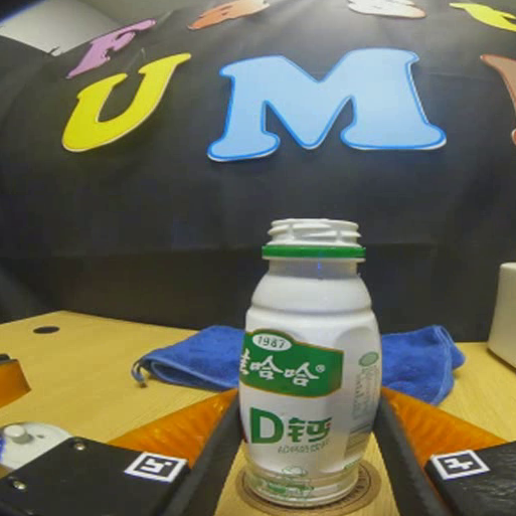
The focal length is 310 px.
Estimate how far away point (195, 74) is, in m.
0.41
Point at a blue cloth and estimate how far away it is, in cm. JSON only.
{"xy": [198, 364], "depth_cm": 29.0}
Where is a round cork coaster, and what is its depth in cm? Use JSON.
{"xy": [359, 497], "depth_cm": 13.2}
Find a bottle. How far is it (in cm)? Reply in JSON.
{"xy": [310, 349], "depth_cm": 10.0}
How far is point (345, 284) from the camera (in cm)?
10.6
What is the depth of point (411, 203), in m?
0.38
